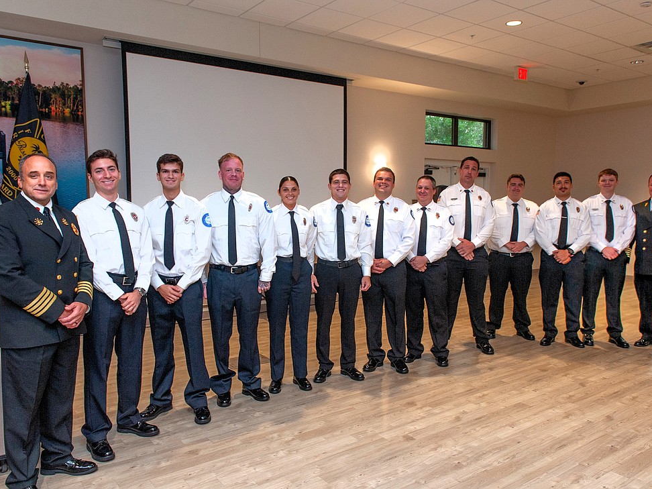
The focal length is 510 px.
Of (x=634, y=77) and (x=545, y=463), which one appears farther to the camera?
(x=634, y=77)

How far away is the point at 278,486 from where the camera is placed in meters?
2.71

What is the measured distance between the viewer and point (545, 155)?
441 inches

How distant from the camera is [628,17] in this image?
6.30 meters

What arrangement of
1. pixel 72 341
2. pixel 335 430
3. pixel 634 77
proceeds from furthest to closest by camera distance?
pixel 634 77, pixel 335 430, pixel 72 341

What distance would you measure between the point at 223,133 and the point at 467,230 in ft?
11.8

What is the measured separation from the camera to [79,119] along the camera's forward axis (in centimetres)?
609

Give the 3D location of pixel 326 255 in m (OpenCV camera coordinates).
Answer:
(0.00, 0.10, 4.22)

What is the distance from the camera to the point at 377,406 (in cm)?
377

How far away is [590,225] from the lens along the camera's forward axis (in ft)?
17.6

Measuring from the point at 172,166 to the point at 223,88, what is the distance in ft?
12.1

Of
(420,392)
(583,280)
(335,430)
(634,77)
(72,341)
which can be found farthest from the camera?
(634,77)

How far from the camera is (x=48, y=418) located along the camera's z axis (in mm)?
2856

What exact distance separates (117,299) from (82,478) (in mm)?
996

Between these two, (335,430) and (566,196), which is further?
(566,196)

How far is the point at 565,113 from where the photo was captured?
1079 centimetres

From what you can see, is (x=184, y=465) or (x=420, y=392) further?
(x=420, y=392)

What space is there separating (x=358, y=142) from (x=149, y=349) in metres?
4.82

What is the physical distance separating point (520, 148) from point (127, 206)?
9.41m

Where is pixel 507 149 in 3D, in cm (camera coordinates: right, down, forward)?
(380, -198, 1045)

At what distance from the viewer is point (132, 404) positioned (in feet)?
11.0

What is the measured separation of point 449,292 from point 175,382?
8.87 ft

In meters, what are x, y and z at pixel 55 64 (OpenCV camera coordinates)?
(-3.12, -2.07, 5.93)
